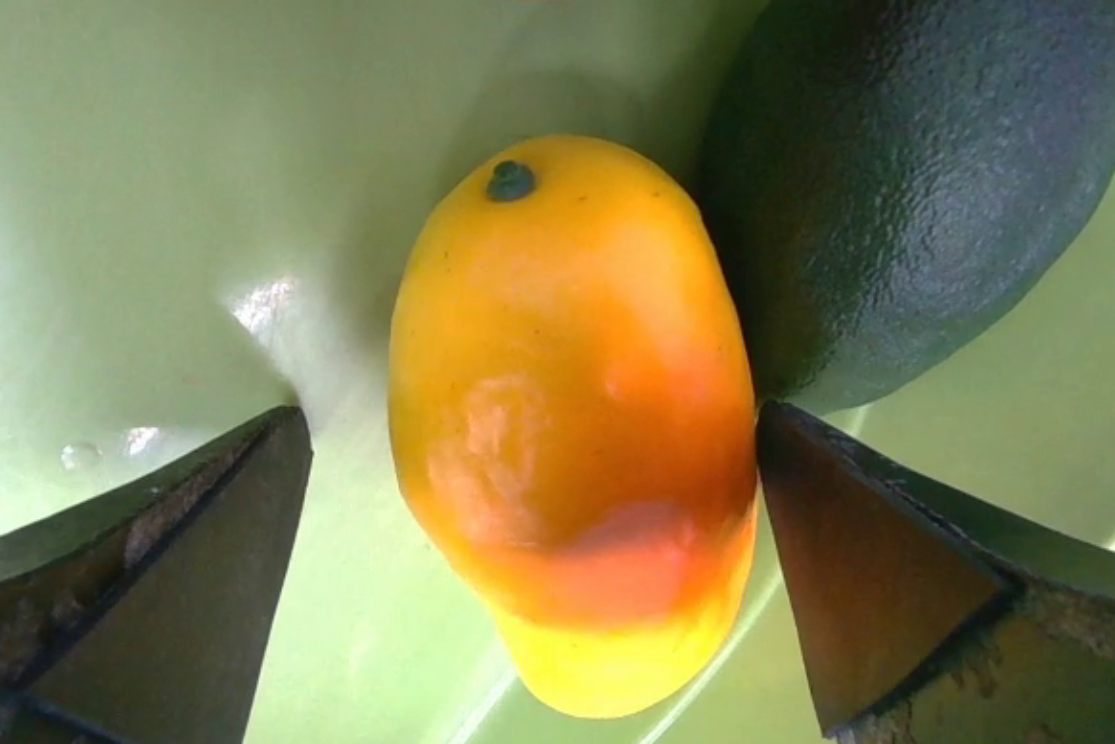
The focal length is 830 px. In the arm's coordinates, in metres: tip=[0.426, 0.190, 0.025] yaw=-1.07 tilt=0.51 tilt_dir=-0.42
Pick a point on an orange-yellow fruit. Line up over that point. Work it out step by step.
Orange-yellow fruit: at (569, 399)
Spot straight below the gripper: (530, 416)
Gap right in the picture: about -0.008 m, after correcting for the viewing angle (in raw pixels, the point is right of the landing spot)
Gap up in the picture: about 0.029 m
Picture right, in the arm's axes = (cos(yaw), sin(yaw)) = (cos(-1.07), sin(-1.07)) = (0.480, -0.877)
Picture up, in the arm's axes = (-sin(yaw), cos(yaw)) = (0.877, 0.480)
Move = gap right * picture right + gap up * picture up = -0.008 * (0.480, -0.877) + 0.029 * (0.877, 0.480) = (0.022, 0.021) m
Goal = tip + move = (0.426, 0.190) + (0.022, 0.021) = (0.448, 0.211) m
Length of the move = sqrt(0.022^2 + 0.021^2) = 0.030 m
Lined up already (within 0.02 m)? 0.030 >= 0.02, so no
